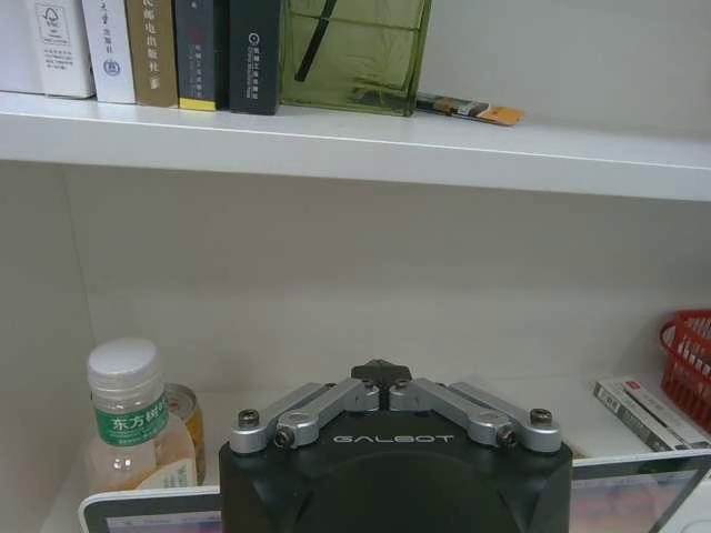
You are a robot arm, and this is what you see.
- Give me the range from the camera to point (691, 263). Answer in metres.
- Somewhere near 0.542 m.
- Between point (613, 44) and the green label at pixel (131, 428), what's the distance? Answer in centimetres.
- About 52.8 cm, straight-line.
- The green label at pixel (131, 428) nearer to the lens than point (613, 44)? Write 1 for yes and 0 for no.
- 1
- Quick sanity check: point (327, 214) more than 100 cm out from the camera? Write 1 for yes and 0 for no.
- 0
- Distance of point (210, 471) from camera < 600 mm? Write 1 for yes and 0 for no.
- 1
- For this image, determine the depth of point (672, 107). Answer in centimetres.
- That's 46.0 cm.
